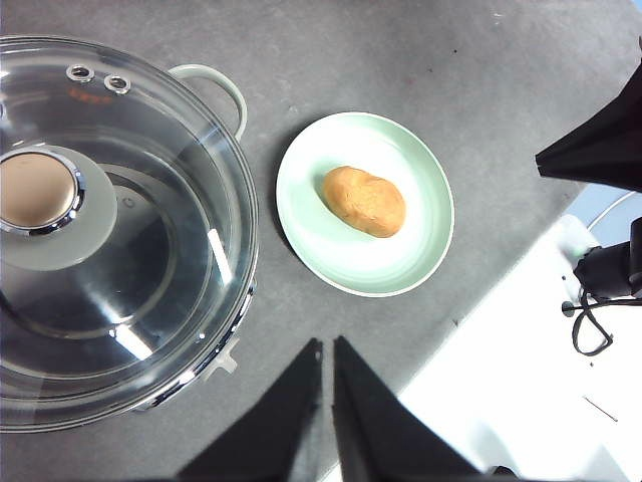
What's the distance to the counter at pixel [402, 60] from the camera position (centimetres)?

around 57.3 cm

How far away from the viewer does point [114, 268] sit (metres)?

around 0.368 m

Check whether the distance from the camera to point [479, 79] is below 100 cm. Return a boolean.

true

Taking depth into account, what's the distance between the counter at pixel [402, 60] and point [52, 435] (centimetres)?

around 53.3 cm

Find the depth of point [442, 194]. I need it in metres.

around 0.532 m

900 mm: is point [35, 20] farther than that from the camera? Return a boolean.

false

